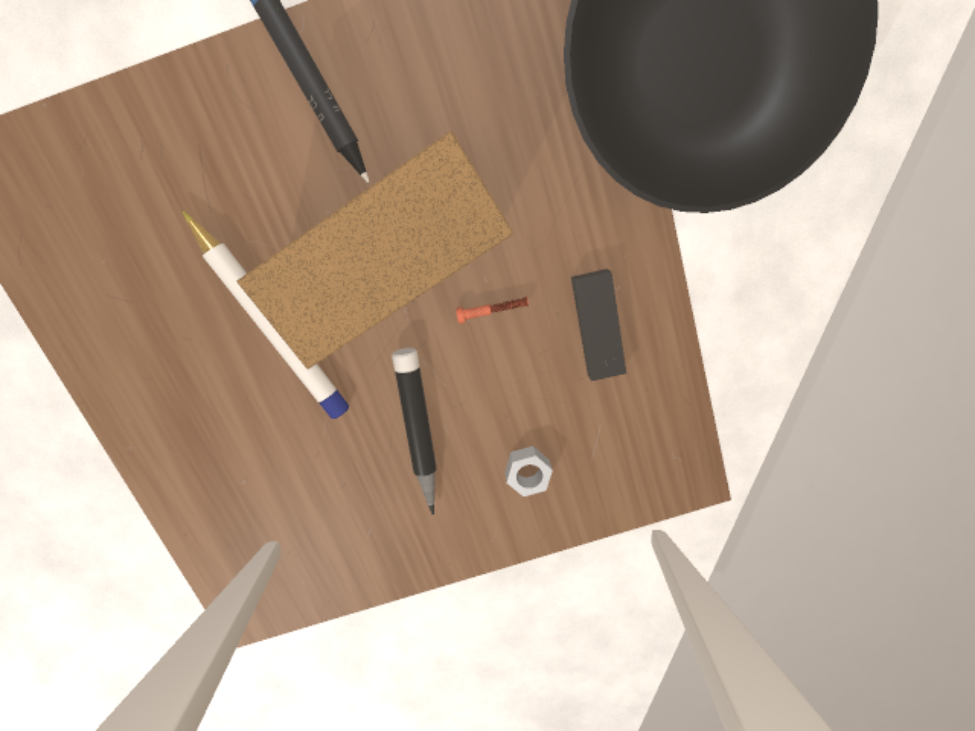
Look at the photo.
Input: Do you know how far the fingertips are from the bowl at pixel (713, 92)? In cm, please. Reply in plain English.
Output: Right now, the bowl at pixel (713, 92) is 25.9 cm from the gripper tips.
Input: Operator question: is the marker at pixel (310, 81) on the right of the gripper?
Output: No.
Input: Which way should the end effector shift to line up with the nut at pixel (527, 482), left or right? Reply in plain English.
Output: To center on the nut at pixel (527, 482), the arm must translate right.
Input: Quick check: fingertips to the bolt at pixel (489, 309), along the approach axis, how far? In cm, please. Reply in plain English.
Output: The fingertips would come level with the bolt at pixel (489, 309) after a forward move of 16.9 cm.
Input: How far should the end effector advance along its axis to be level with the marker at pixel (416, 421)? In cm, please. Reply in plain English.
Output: The along-axis distance from the fingertips to the marker at pixel (416, 421) works out to 15.6 cm.
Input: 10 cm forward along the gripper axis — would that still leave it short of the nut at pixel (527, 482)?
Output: Yes.
